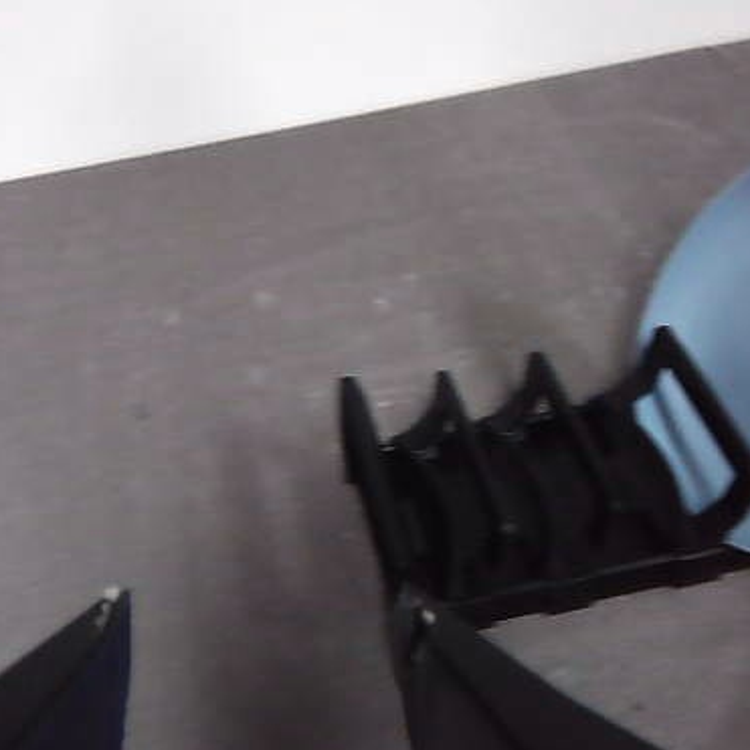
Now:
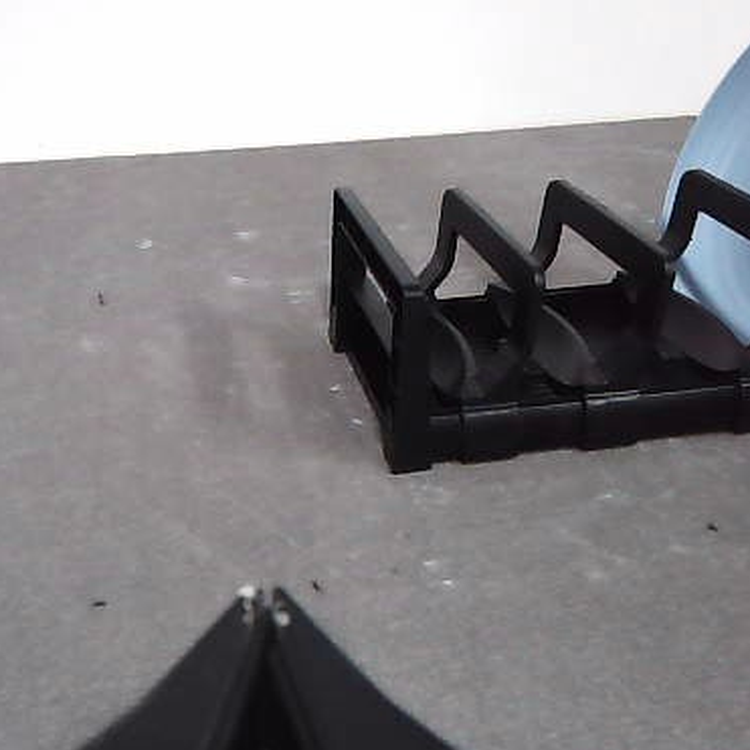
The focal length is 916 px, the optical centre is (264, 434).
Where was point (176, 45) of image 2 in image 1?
[176, 47]
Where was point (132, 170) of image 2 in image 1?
[146, 187]
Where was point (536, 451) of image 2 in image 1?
[511, 618]
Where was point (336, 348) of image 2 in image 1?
[347, 481]
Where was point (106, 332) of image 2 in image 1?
[149, 463]
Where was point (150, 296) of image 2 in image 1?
[182, 405]
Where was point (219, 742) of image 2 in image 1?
on the gripper
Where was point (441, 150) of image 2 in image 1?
[450, 129]
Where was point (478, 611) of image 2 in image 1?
out of view
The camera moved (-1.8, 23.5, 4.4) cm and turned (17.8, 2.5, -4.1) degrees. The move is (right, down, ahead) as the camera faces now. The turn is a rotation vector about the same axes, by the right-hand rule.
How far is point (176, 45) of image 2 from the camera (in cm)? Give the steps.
In image 1: (176, 47)
Lens distortion: small
Without the rotation = (176, 47) rotated by (-17.8, -2.5, 4.1) degrees = (160, 345)
Disparity in y = 345 - 45 = 300 px
Pixels from centre = 345 - 434 = -89 px
Depth = (focal length * move down - pixels from centre * move ahead) / disparity = (916 * 23.5 - (-89) * 4.4) / 300 = (21526 - (-391.6)) / 300 = 21917.6 / 300 = 73.1 cm
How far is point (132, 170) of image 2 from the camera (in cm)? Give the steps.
In image 1: (146, 187)
Lens distortion: small
Without the rotation = (146, 187) rotated by (-17.8, -2.5, 4.1) degrees = (117, 468)
Disparity in y = 468 - 170 = 298 px
Pixels from centre = 468 - 434 = 34 px
Depth = (focal length * move down - pixels from centre * move ahead) / disparity = (916 * 23.5 - 34 * 4.4) / 298 = (21526 - 149.6) / 298 = 21376.4 / 298 = 71.7 cm
